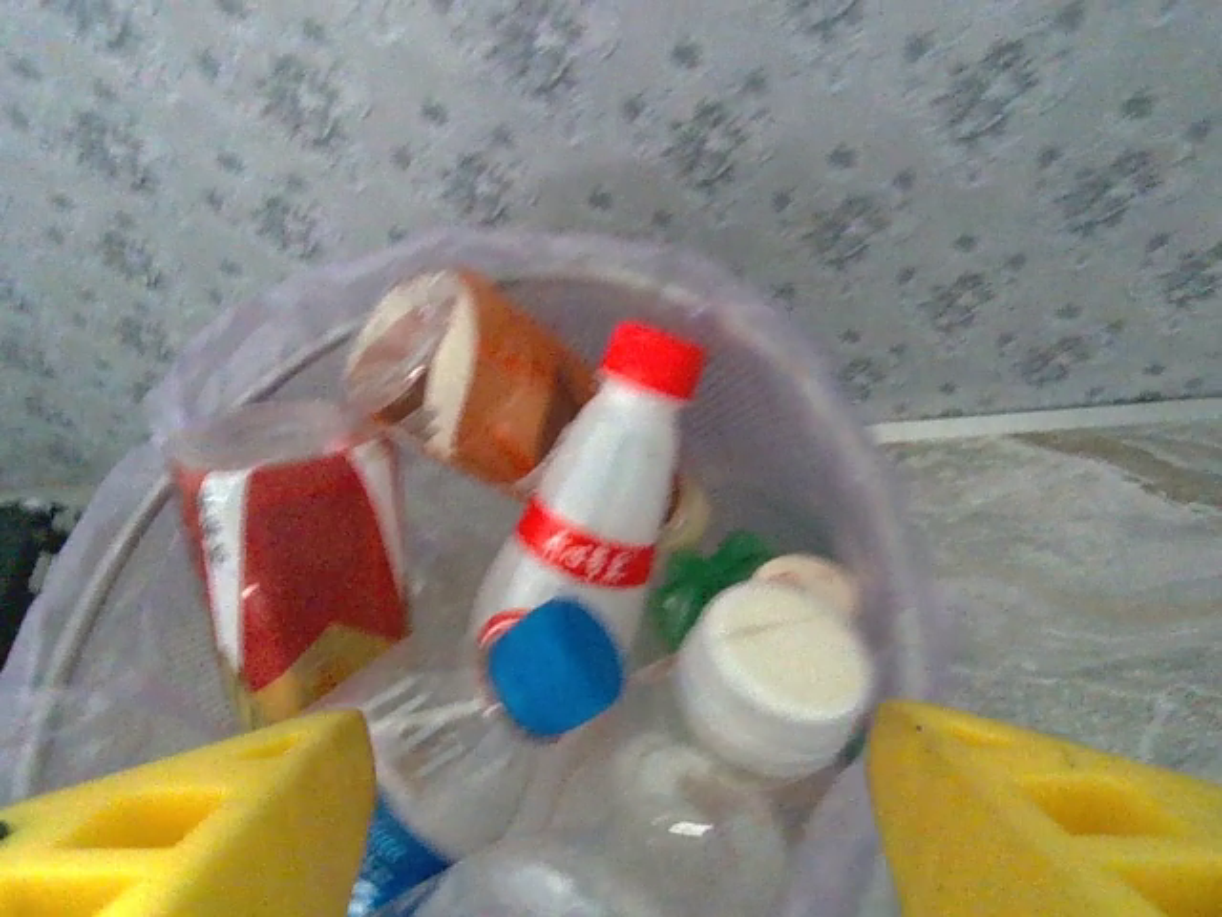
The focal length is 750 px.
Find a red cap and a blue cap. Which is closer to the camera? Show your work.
Red cap: at (653, 360), depth ≈ 22.1 cm
Blue cap: at (554, 665), depth ≈ 17.6 cm
Comparison: 17.6 < 22.1
Closer to the camera: blue cap
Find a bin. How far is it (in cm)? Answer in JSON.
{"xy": [850, 459], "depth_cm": 18.6}
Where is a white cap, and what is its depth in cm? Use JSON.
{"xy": [774, 679], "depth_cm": 15.6}
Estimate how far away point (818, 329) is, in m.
0.440
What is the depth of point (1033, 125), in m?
0.314
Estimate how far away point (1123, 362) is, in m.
0.440
